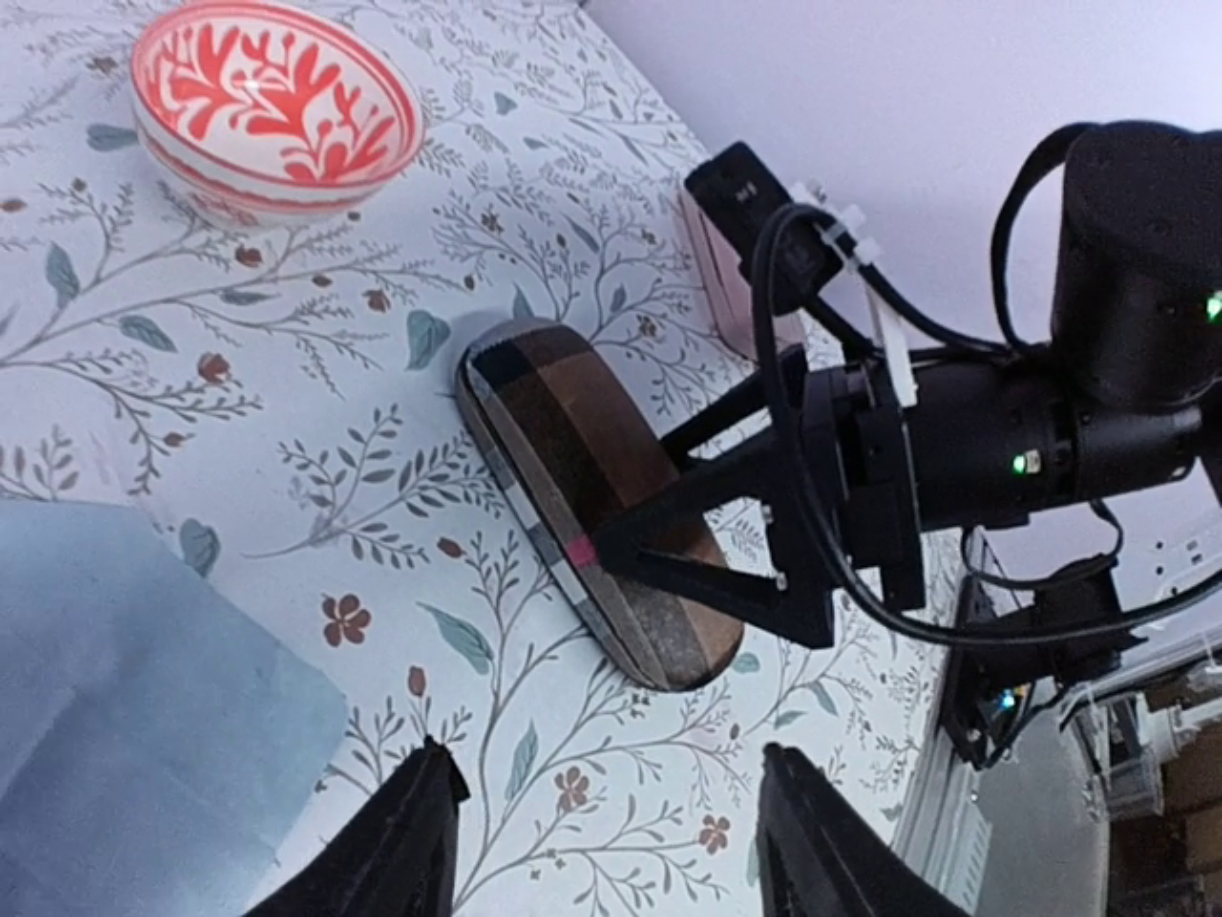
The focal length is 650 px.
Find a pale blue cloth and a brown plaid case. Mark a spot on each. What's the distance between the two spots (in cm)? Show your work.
Pale blue cloth: pixel (167, 736), depth: about 13.2 cm
Brown plaid case: pixel (569, 449), depth: about 23.0 cm
Difference across the image: about 12.6 cm
Depth difference = 23.0 - 13.2 = 9.8 cm
Straight-line distance = sqrt(difference across the image^2 + depth difference^2) = sqrt(12.6^2 + 9.8^2) = 16.0 cm
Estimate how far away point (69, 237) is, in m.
0.165
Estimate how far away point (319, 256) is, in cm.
23.7
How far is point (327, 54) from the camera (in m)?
0.221
